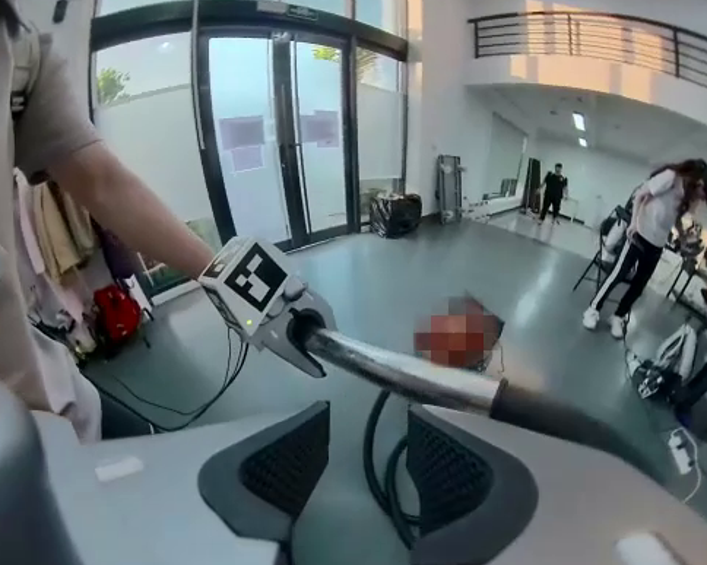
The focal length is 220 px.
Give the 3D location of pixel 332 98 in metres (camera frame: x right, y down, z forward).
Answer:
(-0.262, -2.036, 2.087)

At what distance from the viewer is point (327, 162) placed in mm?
2397

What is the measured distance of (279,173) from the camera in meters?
2.16

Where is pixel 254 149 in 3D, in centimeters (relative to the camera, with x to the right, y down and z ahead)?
(-96.3, -129.1, 191.9)

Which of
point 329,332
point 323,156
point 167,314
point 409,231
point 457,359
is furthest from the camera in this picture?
point 409,231

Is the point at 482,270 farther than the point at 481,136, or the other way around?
the point at 481,136

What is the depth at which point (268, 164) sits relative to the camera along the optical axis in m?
2.05

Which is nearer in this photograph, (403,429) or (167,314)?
(403,429)

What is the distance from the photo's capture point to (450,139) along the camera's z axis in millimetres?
2988

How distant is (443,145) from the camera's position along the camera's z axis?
294.6 cm

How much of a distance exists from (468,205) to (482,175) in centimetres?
106.0

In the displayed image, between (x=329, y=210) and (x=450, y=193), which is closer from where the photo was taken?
(x=329, y=210)

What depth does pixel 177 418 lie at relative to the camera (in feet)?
2.88

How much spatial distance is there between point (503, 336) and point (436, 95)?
10.599ft

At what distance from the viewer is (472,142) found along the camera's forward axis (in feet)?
11.01

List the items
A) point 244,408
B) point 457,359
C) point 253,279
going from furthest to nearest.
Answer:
point 244,408 > point 457,359 > point 253,279

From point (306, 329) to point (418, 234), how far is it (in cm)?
290.8

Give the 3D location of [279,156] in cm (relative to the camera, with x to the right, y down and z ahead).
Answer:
(-75.7, -127.9, 207.6)

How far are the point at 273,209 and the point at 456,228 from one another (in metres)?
2.60

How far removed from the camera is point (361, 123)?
7.845 ft

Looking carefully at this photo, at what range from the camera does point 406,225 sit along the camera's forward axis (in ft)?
9.26

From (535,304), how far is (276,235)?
2.61 metres

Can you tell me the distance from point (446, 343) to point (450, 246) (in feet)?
7.11
